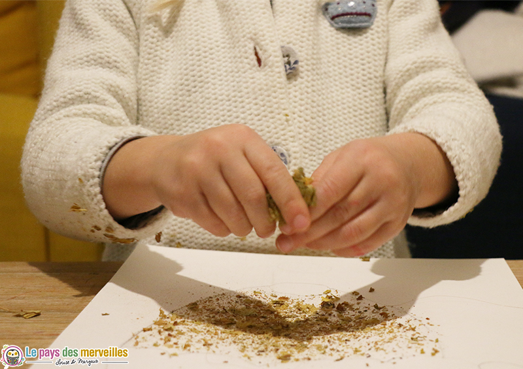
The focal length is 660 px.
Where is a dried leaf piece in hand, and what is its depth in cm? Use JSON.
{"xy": [303, 189], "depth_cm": 35.5}
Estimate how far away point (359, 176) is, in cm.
36.4
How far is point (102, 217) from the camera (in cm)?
40.6
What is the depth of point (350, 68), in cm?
51.8
